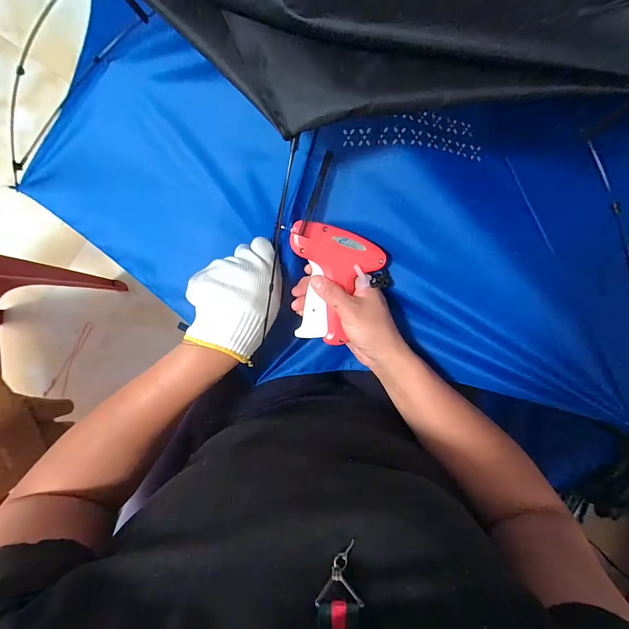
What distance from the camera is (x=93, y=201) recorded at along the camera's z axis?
1.295 feet

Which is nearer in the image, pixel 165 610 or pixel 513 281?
pixel 165 610

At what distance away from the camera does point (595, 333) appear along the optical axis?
286 millimetres

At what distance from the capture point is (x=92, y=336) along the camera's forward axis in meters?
0.909

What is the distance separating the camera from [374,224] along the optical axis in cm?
33.1

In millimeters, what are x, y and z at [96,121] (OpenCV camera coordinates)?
(-246, -218, 360)

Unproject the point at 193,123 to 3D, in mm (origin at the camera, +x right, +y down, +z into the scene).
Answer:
(-131, -207, 344)

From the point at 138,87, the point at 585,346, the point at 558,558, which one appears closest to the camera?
the point at 558,558

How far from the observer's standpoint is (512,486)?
11.11 inches

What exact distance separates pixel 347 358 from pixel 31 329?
976 mm

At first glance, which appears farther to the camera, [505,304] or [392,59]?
[505,304]

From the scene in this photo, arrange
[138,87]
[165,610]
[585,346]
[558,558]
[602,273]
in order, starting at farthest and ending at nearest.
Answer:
[138,87], [585,346], [602,273], [558,558], [165,610]

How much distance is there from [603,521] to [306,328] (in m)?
0.895

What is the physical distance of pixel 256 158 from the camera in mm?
338

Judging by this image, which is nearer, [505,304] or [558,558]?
[558,558]

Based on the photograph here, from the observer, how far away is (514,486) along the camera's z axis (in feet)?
0.926

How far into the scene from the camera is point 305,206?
331mm

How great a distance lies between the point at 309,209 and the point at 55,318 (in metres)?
0.934

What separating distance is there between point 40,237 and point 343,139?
1.315 metres

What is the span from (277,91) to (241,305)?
0.180 meters

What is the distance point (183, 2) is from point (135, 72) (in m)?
0.136

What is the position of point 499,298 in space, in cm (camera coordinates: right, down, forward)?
(18.6, -1.6, 31.9)

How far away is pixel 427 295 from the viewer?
338 mm
